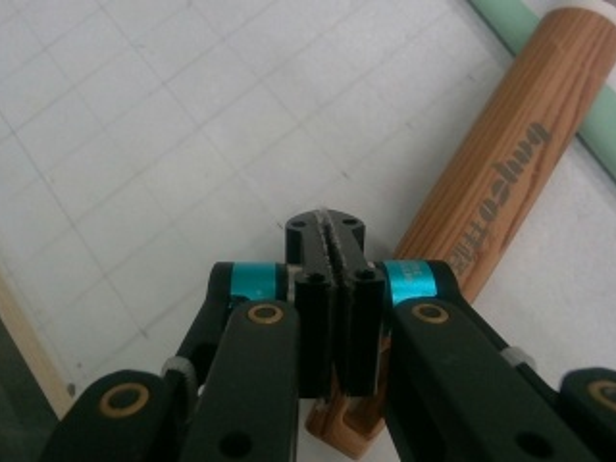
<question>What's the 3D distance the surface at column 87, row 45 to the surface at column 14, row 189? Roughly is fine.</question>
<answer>0.05 m</answer>
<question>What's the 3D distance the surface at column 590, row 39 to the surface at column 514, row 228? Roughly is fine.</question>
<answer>0.05 m</answer>
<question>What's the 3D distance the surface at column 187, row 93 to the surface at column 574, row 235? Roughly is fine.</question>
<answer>0.12 m</answer>
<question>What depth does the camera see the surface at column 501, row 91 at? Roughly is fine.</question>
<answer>0.12 m</answer>
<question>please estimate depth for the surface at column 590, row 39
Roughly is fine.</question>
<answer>0.11 m</answer>
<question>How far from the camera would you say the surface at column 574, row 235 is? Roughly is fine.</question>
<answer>0.12 m</answer>
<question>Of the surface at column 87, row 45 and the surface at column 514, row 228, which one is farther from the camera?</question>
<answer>The surface at column 87, row 45</answer>
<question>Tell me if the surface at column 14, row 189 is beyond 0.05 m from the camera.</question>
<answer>Yes</answer>
